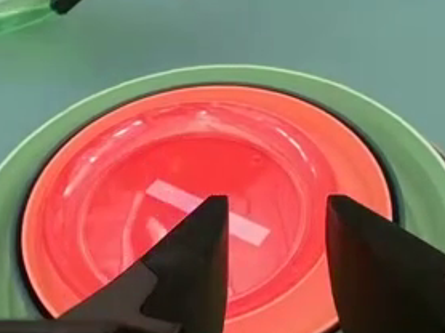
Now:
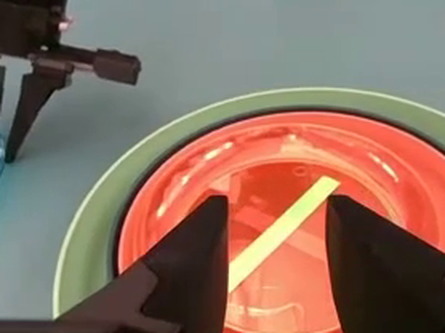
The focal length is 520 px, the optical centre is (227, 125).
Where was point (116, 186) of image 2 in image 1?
[23, 162]
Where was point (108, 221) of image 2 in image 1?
[11, 201]
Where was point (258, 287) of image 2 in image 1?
hidden
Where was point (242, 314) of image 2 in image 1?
hidden
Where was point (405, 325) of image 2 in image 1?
on the gripper
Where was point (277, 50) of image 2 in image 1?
[201, 30]
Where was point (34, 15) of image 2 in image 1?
moved
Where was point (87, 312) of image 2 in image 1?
on the gripper
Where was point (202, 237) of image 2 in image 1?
on the gripper
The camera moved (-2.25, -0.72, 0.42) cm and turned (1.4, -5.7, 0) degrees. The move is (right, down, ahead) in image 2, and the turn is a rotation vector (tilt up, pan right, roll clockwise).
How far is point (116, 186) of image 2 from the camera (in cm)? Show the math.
Same point in image 1: (23, 162)
Lens distortion: small
With the camera's turn undone = (23, 162) rotated by (-1.4, 5.7, 0) degrees = (80, 173)
Parallax in x = 80 − 116 = -36 px
Pixels from centre = 80 − 227 = -147 px
Depth = (focal length × move right − pixels from centre × move ahead) / parallax = (520 × (-2.25) − (-147) × 0.42) / (-36) = (-1170 − (-61.74)) / (-36) = -1108.26 / (-36) = 30.8 cm
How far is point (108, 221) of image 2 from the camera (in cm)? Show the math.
Same point in image 1: (11, 201)
Lens distortion: small
With the camera's turn undone = (11, 201) rotated by (-1.4, 5.7, 0) degrees = (69, 211)
Parallax in x = 69 − 108 = -39 px
Pixels from centre = 69 − 227 = -158 px
Depth = (focal length × move right − pixels from centre × move ahead) / parallax = (520 × (-2.25) − (-158) × 0.42) / (-39) = (-1170 − (-66.36)) / (-39) = -1103.64 / (-39) = 28.3 cm
